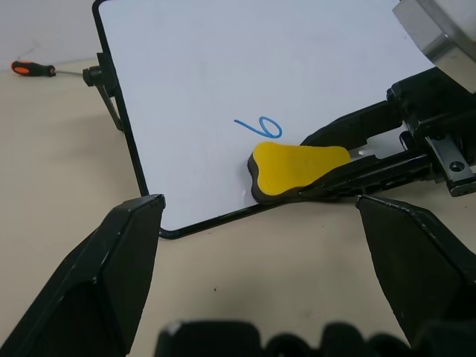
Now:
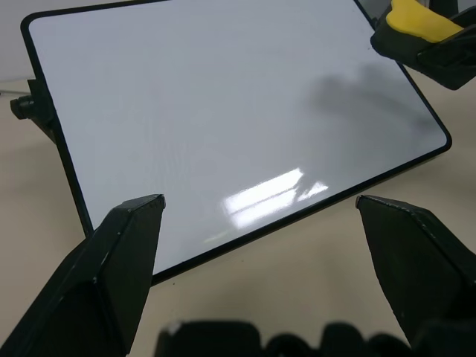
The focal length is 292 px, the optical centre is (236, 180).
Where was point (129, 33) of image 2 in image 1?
[183, 16]
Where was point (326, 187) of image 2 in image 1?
hidden
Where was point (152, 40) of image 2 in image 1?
[203, 23]
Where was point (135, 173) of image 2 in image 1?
[184, 139]
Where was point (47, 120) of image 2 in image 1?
[112, 88]
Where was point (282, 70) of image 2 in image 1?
[321, 56]
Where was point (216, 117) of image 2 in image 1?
[257, 95]
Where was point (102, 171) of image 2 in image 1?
[155, 135]
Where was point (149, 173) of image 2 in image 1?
[196, 140]
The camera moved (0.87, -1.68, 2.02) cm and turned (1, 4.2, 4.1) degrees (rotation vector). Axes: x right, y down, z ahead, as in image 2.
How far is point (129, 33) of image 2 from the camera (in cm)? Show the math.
Same point in image 1: (183, 16)
Lens distortion: small
Corrected for the turn = (183, 16) rotated by (-1, -4.2, -4.1) degrees = (150, 25)
Disparity in x = 150 − 129 = 21 px
Pixels from centre = 150 − 236 = -86 px
Depth = (focal length × move right − pixels from centre × move ahead) ÷ disparity = (292 × 0.87 − (-86) × 2.02) ÷ 21 = (254.04 − (-173.72)) ÷ 21 = 427.76 ÷ 21 = 20.4 cm
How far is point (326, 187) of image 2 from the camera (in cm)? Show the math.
Same point in image 1: hidden, so can't triangulate
Depth ≈ 19.0 cm
